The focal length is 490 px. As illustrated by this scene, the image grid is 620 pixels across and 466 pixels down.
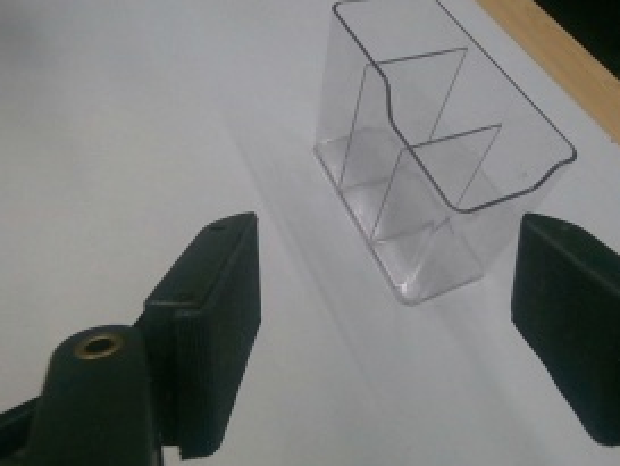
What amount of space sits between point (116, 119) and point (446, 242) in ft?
0.728

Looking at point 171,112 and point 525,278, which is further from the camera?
point 171,112

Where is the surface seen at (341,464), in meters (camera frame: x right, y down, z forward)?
(0.014, 0.102, 0.219)

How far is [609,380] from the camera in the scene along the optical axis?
2.85 inches

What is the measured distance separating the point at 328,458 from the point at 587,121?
0.323 m

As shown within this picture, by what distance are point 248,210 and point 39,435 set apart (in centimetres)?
24.1

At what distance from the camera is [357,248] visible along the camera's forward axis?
285 millimetres

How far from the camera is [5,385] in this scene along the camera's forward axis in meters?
0.220

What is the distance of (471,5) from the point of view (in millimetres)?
459

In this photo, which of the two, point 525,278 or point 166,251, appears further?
point 166,251

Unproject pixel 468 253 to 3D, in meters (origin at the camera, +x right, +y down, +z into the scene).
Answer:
(0.079, 0.010, 0.240)

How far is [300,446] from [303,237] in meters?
0.112

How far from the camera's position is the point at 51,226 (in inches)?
10.51

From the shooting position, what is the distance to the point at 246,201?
294mm

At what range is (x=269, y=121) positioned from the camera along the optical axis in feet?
1.098

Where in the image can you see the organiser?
(430, 151)

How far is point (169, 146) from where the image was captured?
310 mm
